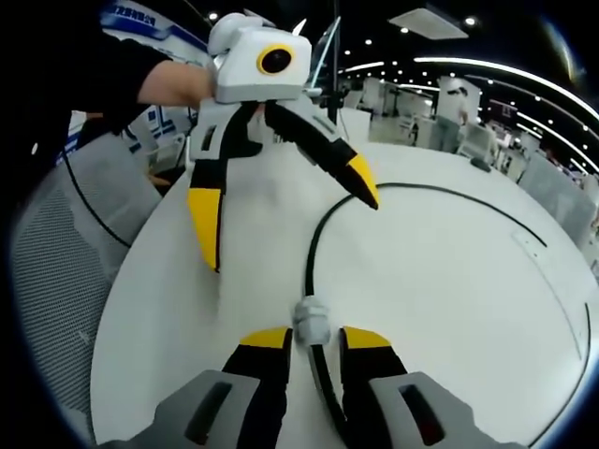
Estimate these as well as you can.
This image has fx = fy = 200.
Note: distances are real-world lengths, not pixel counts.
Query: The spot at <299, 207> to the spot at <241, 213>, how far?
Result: I'd say 71 millimetres.
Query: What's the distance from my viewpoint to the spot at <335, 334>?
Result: About 121 millimetres from the camera.
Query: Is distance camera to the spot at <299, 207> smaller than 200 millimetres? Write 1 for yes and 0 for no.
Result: 0
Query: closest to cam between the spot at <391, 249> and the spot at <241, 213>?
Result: Closer: the spot at <391, 249>
